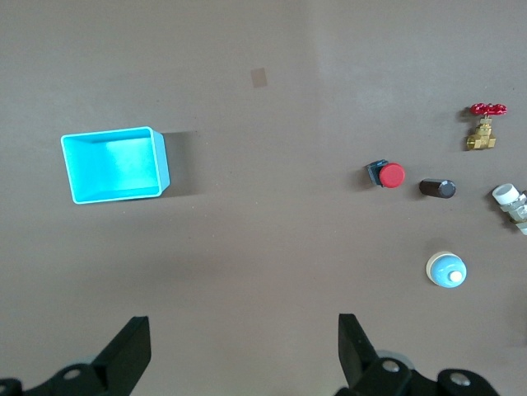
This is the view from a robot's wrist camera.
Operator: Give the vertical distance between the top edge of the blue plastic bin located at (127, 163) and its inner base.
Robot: 0.07 meters
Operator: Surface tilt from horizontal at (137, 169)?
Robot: 0°
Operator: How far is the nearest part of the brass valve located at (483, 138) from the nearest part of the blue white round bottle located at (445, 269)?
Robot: 0.18 meters
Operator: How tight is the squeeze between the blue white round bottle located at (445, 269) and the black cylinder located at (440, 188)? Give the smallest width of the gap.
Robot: 0.11 meters
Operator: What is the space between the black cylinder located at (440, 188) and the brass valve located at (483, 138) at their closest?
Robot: 0.08 meters
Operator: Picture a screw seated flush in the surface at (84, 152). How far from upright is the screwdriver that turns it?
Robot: 82°
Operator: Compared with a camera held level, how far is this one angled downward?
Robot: 81°
